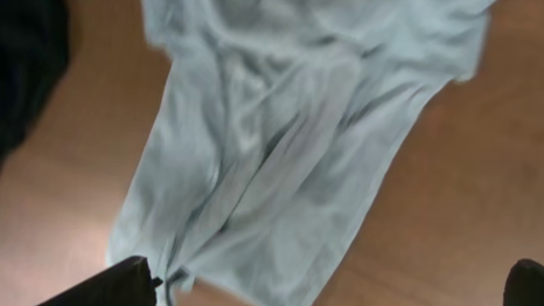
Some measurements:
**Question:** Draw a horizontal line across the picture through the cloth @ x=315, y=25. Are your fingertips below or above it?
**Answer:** below

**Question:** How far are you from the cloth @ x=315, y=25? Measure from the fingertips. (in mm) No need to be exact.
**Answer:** 316 mm

